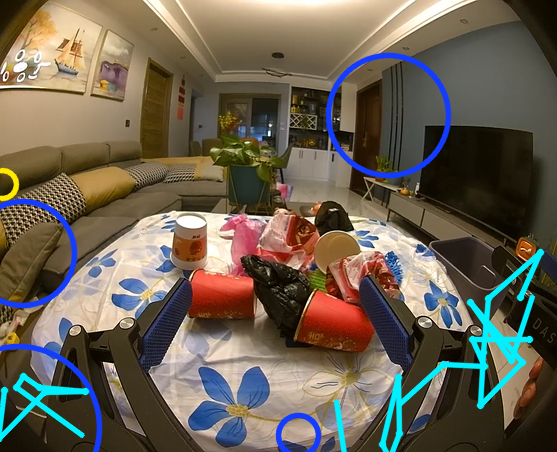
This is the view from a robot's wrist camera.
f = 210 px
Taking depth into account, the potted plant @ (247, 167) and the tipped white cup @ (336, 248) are 0.532 metres apart.
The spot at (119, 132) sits 1.821 metres from the camera.
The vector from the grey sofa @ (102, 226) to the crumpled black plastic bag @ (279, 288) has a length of 1.091 metres.
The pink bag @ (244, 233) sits 0.344 metres from the camera.
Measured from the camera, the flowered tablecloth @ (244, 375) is 0.186 metres away.
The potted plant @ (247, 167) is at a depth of 0.758 metres.
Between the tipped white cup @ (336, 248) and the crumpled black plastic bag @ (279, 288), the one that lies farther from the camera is the tipped white cup.
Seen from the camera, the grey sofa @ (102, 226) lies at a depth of 0.832 metres.
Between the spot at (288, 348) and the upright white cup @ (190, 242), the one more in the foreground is the spot at (288, 348).
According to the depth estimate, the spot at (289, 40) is 2.518 metres from the camera.
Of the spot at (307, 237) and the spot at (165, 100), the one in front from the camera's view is the spot at (307, 237).
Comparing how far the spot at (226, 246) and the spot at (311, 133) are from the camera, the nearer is the spot at (226, 246).
